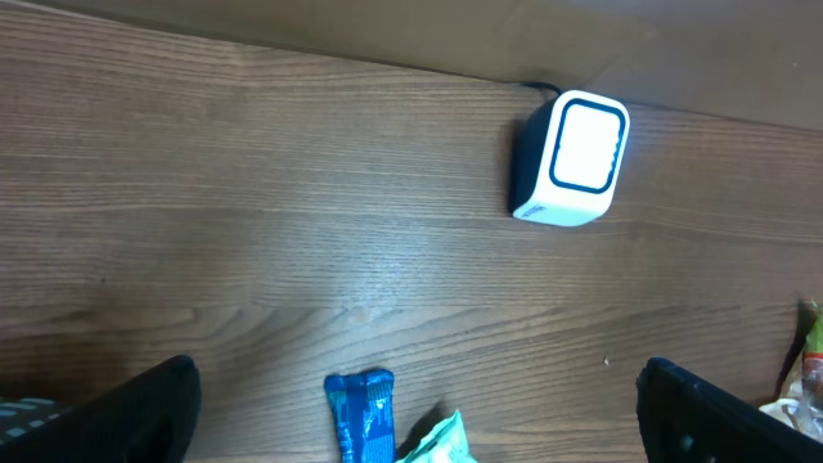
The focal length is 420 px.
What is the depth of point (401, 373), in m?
0.401
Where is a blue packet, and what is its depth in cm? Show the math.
Pixel: (358, 392)
Endpoints: (335, 417), (392, 415)
Span in the image = √((392 - 335)² + (417 - 415)²) = 57 px
Real span ≈ 4.9 cm
Depth = focal length · real span / span in the image = 420 · 4.9 / 57 = 36.1 cm
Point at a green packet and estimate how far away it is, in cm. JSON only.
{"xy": [450, 431], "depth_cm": 36.9}
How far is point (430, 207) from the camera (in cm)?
43.5
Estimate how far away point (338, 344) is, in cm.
38.9
